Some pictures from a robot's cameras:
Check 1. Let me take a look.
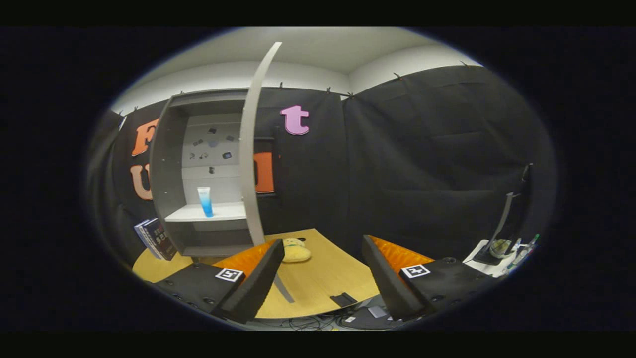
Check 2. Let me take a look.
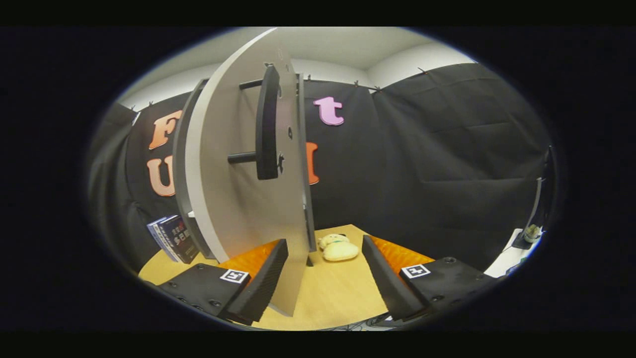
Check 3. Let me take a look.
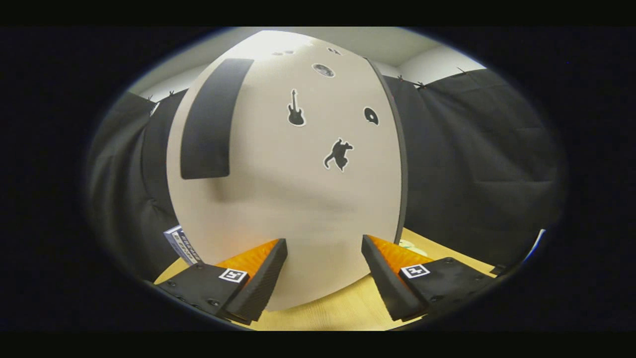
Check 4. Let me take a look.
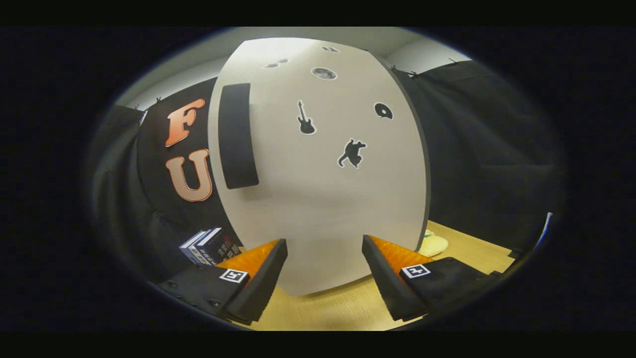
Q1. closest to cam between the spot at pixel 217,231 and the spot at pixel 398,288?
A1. The spot at pixel 398,288.

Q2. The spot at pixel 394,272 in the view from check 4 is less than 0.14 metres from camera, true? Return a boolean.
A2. True

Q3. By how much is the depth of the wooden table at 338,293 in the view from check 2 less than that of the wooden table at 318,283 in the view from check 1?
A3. 0.099 metres.

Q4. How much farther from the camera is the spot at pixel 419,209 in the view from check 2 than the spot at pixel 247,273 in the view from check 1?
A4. 0.899 metres.

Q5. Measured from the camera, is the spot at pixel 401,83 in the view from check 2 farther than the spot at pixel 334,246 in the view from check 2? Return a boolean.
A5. True

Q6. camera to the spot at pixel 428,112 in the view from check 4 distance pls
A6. Roughly 0.908 metres.

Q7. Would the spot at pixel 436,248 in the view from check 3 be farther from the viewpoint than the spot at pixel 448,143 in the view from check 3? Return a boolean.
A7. False

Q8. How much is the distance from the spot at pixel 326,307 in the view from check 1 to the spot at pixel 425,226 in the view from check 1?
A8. Roughly 0.790 metres.

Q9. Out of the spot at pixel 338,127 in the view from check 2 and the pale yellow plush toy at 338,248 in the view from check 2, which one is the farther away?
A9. The spot at pixel 338,127 in the view from check 2.

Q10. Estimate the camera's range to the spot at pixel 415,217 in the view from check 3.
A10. Roughly 0.954 metres.

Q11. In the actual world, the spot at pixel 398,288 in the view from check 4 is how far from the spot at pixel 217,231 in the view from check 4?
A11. Roughly 0.570 metres.

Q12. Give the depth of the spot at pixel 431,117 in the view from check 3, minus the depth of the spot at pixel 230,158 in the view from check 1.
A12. 0.164 metres.

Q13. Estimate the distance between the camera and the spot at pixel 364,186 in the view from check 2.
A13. Roughly 1.141 metres.

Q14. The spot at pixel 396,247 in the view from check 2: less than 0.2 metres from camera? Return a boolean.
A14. True

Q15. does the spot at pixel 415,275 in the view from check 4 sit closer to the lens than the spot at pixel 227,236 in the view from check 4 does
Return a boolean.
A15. True

